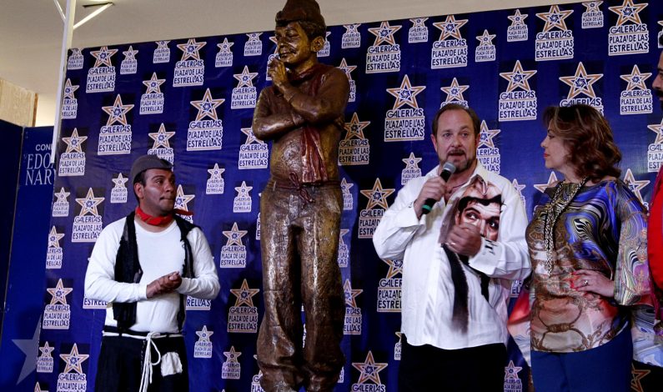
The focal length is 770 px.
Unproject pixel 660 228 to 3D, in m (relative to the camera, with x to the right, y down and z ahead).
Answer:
(0.95, 0.09, 2.21)

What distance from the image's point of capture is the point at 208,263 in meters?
4.15

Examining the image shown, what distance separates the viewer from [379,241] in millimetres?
3412

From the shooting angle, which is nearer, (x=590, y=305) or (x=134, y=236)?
(x=590, y=305)

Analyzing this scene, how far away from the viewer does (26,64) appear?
8.20 meters

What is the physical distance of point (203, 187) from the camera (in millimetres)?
5047

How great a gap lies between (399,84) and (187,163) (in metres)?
1.50

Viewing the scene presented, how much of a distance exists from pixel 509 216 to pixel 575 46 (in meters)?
1.65

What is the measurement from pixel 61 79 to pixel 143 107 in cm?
68

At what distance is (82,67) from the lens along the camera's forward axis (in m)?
5.47

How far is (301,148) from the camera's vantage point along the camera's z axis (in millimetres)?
3773

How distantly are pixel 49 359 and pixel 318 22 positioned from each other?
292 centimetres

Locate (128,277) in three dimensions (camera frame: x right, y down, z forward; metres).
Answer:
(-1.03, 0.41, 3.91)

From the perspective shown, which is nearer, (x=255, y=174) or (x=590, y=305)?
(x=590, y=305)

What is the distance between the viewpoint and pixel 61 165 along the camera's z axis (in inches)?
212

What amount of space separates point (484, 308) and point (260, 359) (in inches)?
43.2

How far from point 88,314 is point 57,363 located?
390mm

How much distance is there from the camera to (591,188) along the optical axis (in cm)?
289

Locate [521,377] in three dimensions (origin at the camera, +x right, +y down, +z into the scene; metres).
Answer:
(1.04, 1.00, 4.23)

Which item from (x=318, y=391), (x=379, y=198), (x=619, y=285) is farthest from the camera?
(x=379, y=198)

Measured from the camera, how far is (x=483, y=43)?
15.1ft

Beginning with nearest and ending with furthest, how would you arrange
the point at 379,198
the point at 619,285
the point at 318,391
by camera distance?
the point at 619,285 < the point at 318,391 < the point at 379,198

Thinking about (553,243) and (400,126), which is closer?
(553,243)
